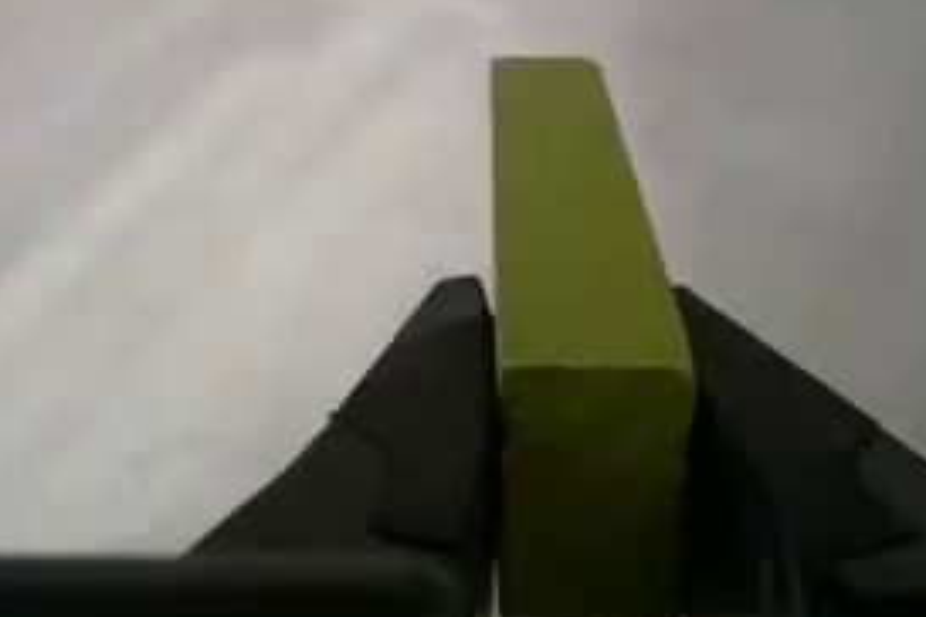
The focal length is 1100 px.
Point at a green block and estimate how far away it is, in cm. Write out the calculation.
Position in the image: (598, 394)
Opposite edges: (500, 341), (683, 338)
Span in the image = √((683 - 500)² + (341 - 338)²) = 183 px
Actual span ≈ 1.4 cm
Depth = focal length × actual span / span in the image = 1100 × 1.4 / 183 = 8.4 cm
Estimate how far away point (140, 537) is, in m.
0.227
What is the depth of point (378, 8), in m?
0.288
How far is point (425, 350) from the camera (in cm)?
8.7
